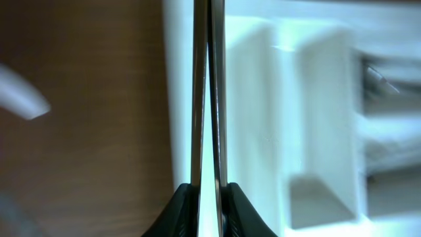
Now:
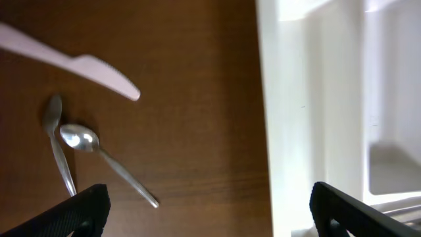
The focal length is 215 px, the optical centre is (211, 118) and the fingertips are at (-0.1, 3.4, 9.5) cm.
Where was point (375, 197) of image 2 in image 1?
[295, 232]
